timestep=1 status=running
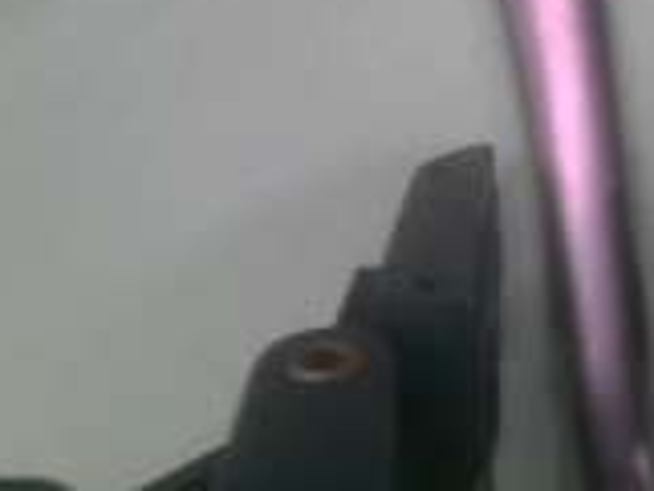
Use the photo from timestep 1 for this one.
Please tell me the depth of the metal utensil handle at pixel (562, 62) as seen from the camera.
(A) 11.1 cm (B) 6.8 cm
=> (A) 11.1 cm
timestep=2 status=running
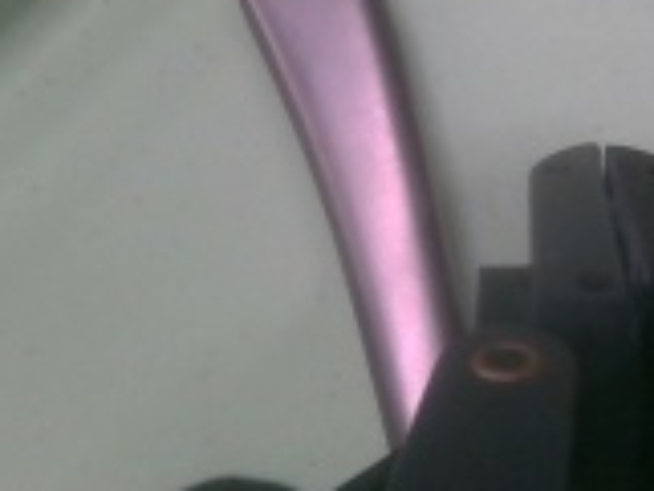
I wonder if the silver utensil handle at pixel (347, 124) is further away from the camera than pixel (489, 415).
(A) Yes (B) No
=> (A) Yes
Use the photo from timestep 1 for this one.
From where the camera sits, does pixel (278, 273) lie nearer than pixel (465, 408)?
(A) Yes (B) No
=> (B) No
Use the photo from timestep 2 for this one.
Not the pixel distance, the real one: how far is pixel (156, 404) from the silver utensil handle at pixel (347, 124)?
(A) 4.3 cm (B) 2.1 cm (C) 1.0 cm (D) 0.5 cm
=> (A) 4.3 cm
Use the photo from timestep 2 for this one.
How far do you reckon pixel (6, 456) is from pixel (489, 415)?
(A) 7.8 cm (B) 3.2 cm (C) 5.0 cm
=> (A) 7.8 cm
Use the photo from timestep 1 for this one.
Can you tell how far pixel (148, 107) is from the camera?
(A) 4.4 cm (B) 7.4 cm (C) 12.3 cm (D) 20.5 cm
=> (C) 12.3 cm
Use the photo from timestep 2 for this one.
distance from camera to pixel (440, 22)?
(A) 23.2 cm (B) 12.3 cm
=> (B) 12.3 cm
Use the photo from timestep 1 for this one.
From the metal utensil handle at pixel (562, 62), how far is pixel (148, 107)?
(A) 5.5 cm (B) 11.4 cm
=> (A) 5.5 cm
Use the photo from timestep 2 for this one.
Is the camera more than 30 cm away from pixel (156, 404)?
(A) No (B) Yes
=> (A) No
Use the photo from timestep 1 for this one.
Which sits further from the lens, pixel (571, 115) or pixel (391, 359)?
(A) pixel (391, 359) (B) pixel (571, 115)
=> (B) pixel (571, 115)
